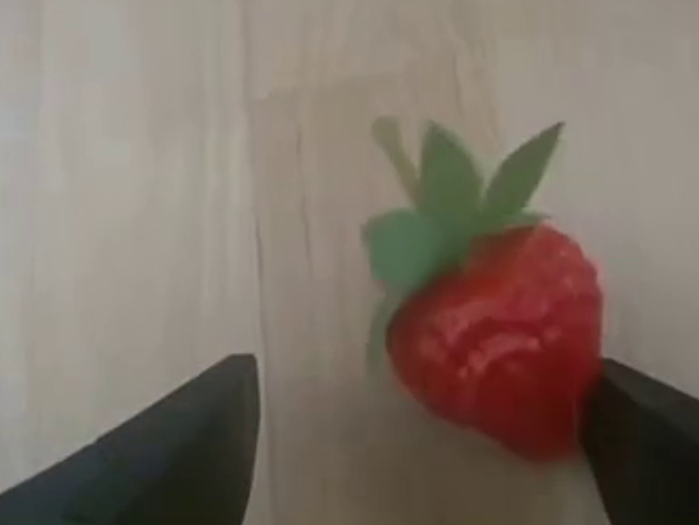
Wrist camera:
With columns numbered from the right edge, is the column shift that would bring the strawberry seen at x=486, y=329 to the centre positive or negative?
Positive

Treating the picture as a map oriented with south at the top, which is further south: the strawberry seen at x=486, y=329 or the green leaf cap seen at x=416, y=238?
The green leaf cap

